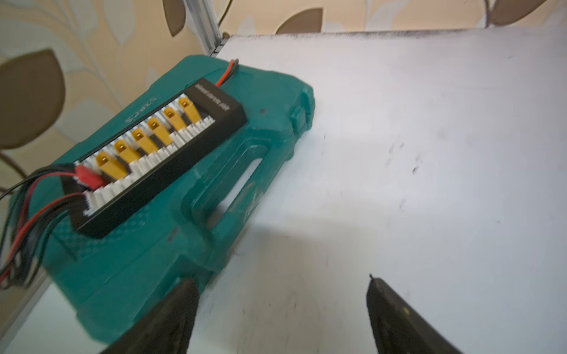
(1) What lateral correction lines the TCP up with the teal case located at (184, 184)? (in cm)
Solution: 7.7 centimeters left
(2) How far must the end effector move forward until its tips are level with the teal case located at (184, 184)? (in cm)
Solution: 7.4 centimeters
